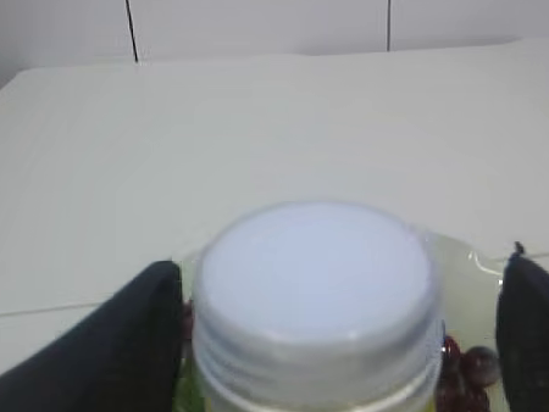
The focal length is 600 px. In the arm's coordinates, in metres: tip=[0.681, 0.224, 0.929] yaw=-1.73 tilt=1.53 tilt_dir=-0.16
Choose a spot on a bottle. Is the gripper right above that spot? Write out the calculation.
Bottle: pixel (319, 327)
Where the gripper would land: (340, 300)
Offset right in the picture ≈ -0.004 m
Offset up in the picture ≈ -0.031 m
Picture right, in the arm's axes = (cos(yaw), sin(yaw)) = (cos(-1.73), sin(-1.73)) = (-0.159, -0.987)
Picture up, in the arm's axes = (-sin(yaw), cos(yaw)) = (0.987, -0.159)
Move = offset right * picture right + offset up * picture up = -0.004 * (-0.159, -0.987) + (-0.031) * (0.987, -0.159) = (-0.030, 0.009) m
New position = tip + move = (0.681, 0.224) + (-0.030, 0.009) = (0.651, 0.233) m
Distance to move = sqrt((-0.030)^2 + 0.009^2) = 0.031 m
Lined up (within 0.02 m)? 0.031 >= 0.02, so no
